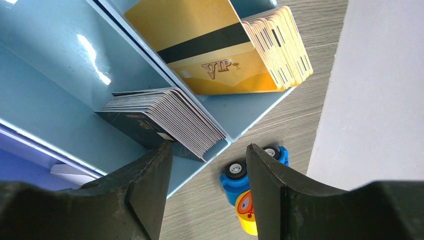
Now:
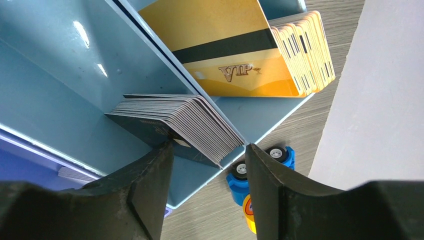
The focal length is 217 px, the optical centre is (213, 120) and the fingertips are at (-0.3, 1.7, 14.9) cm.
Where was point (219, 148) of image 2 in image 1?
[201, 141]
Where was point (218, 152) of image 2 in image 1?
[201, 145]
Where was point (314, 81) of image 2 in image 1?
[291, 75]
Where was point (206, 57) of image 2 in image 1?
[189, 55]
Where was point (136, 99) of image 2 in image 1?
[123, 96]
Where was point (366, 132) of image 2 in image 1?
[360, 131]
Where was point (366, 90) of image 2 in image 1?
[357, 89]
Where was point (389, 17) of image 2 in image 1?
[372, 16]
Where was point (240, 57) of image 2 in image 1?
[219, 53]
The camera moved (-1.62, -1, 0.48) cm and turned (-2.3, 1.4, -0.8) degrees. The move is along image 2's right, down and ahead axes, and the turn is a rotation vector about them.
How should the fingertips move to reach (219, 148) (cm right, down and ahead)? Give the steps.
In image 1: (201, 141)
Lens distortion: small
Corrected for the turn = (201, 141) rotated by (2.3, -1.4, 0.8) degrees = (195, 132)
Parallax in x = 195 - 219 = -24 px
Pixels from centre = 195 - 213 = -18 px
Depth = (focal length * move right - pixels from centre * move ahead) / parallax = (217 * (-1.62) - (-18) * 0.48) / (-24) = (-351.54 - (-8.64)) / (-24) = -342.9 / (-24) = 14.3 cm
Right of the camera = (x - centre x) * depth / focal length = (219 - 213) * 14.3 / 217 = 0.4 cm
Down from the camera = (y - centre y) * depth / focal length = (148 - 120) * 14.3 / 217 = 1.8 cm
Offset = (right, down, depth) - fingertips = (0.4, 1.8, 14.3) - (-0.3, 1.7, 14.9) = (0.7, 0.1, -0.6) cm
If I closed now, would that point be between the fingertips? yes
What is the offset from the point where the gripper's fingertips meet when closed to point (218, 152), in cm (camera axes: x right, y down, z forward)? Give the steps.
In image 1: (201, 145)
Lens distortion: small
Corrected for the turn = (201, 145) rotated by (2.3, -1.4, 0.8) degrees = (195, 136)
Parallax in x = 195 - 218 = -23 px
Pixels from centre = 195 - 213 = -18 px
Depth = (focal length * move right - pixels from centre * move ahead) / parallax = (217 * (-1.62) - (-18) * 0.48) / (-23) = (-351.54 - (-8.64)) / (-23) = -342.9 / (-23) = 14.9 cm
Right of the camera = (x - centre x) * depth / focal length = (218 - 213) * 14.9 / 217 = 0.3 cm
Down from the camera = (y - centre y) * depth / focal length = (152 - 120) * 14.9 / 217 = 2.2 cm
Offset = (right, down, depth) - fingertips = (0.3, 2.2, 14.9) - (-0.3, 1.7, 14.9) = (0.6, 0.5, 0.0) cm
If I closed now, would that point be between the fingertips? yes
